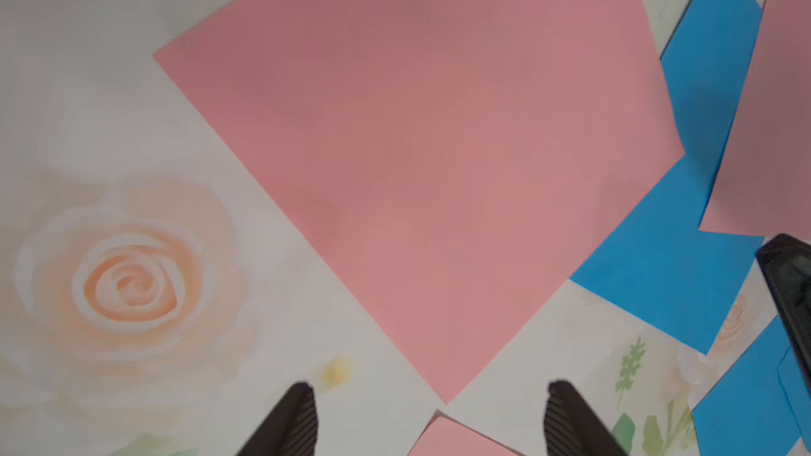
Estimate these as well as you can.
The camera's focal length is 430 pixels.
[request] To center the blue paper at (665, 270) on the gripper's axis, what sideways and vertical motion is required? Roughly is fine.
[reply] right 0.14 m, then down 0.08 m
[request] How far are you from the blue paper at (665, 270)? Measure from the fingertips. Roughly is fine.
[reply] 0.22 m
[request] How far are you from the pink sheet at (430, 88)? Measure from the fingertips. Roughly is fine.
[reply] 0.11 m
